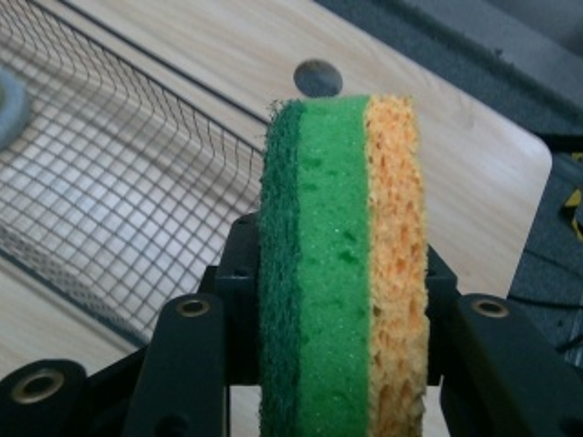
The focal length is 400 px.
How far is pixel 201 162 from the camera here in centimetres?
33.5

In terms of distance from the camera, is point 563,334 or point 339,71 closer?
point 339,71

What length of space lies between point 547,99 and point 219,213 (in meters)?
1.341

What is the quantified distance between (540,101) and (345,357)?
58.34 inches

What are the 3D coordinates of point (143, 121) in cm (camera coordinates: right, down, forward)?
(-12.8, -8.4, 33.7)

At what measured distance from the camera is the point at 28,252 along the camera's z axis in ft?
0.945

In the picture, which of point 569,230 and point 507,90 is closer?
point 569,230

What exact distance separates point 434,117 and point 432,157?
0.153ft

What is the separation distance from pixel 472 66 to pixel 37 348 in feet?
4.474

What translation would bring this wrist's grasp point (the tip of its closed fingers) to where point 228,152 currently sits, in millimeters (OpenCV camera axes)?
(-62, -66, 229)

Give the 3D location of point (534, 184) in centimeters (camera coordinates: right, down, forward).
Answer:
(24.1, -3.3, 39.4)

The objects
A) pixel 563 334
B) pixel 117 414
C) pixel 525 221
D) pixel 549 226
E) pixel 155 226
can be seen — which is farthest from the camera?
pixel 549 226

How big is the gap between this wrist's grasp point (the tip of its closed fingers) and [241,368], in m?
0.042

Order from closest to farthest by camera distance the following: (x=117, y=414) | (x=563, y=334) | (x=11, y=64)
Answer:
(x=117, y=414) → (x=11, y=64) → (x=563, y=334)

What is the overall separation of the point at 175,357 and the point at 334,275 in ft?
0.093

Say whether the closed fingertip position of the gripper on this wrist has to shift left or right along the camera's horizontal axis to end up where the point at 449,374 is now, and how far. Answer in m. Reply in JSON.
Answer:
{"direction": "right", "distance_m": 0.023}

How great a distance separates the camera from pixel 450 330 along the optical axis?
75 mm

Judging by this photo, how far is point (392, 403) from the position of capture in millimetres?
64

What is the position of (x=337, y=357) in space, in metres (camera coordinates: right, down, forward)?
(0.007, 0.022, 0.064)

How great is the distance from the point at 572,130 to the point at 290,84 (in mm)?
1242

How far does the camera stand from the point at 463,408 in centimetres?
6.9

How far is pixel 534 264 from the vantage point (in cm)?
104.3

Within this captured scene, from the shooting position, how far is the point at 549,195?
3.687 ft

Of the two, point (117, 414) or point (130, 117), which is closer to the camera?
point (117, 414)

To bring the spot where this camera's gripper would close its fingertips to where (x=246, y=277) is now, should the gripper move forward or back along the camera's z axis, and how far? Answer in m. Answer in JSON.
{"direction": "back", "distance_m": 0.033}

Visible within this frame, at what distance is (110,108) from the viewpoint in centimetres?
33.5

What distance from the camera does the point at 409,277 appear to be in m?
0.066
